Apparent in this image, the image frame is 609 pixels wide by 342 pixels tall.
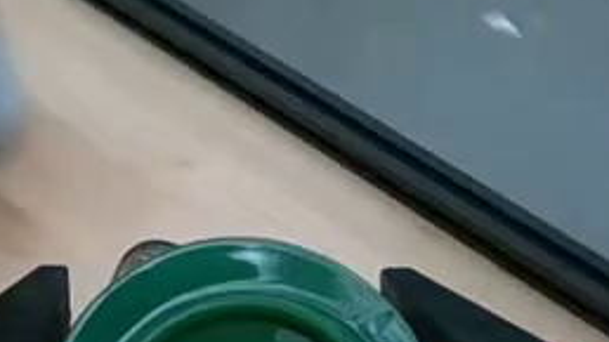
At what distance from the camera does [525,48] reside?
1.522 metres

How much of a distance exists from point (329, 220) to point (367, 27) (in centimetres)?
119.7

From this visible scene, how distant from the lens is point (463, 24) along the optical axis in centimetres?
153.9

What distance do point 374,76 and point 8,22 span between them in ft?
3.603

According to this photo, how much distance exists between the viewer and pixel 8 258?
0.330 m

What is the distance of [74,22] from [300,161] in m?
0.146

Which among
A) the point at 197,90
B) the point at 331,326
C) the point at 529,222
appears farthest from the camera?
the point at 197,90

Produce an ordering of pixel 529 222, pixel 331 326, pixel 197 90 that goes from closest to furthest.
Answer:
pixel 331 326, pixel 529 222, pixel 197 90

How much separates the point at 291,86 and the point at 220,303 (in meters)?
0.297

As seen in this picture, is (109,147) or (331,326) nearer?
(331,326)

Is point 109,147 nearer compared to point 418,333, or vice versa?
point 418,333

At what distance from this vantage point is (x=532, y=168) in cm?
138.6

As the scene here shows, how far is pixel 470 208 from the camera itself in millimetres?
352

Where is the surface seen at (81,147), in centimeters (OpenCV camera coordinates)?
(-10.9, -1.1, 36.2)

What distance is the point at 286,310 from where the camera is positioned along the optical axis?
0.272 feet

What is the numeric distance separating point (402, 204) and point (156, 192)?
0.371ft

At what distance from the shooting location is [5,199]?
1.130 ft

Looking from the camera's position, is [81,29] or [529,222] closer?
[529,222]

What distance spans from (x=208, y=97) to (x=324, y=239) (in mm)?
93

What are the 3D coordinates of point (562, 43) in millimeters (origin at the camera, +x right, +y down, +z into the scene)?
(468, -238, 1537)

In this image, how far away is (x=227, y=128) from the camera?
1.234 feet

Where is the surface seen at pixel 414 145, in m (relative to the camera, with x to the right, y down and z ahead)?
(0.048, -0.012, 0.365)

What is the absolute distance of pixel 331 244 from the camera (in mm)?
352
